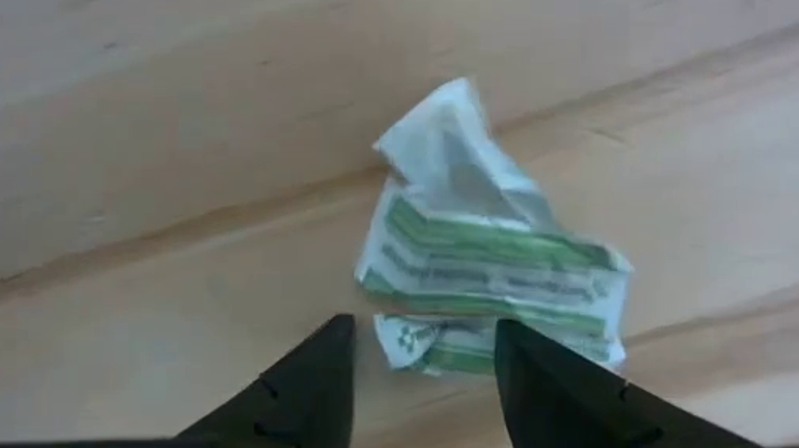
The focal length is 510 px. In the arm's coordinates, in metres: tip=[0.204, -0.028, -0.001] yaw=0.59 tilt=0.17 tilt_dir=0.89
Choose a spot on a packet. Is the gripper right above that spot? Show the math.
Packet: pixel (489, 279)
Where the gripper would land: (430, 339)
Offset right in the image ≈ 0.011 m
Offset up in the image ≈ 0.014 m
Image right, in the arm's axes = (cos(yaw), sin(yaw)) = (cos(0.59), sin(0.59)) = (0.831, 0.556)
Image up, in the arm's axes = (-sin(yaw), cos(yaw)) = (-0.556, 0.831)
Move = offset right × image right + offset up × image up = 0.011 × (0.831, 0.556) + 0.014 × (-0.556, 0.831) = (0.001, 0.018) m
Target = tip + move = (0.204, -0.028) + (0.001, 0.018) = (0.205, -0.010) m
Distance to move = √(0.001² + 0.018²) = 0.018 m
Lined up (within 0.02 m)? 0.018 < 0.02, so yes
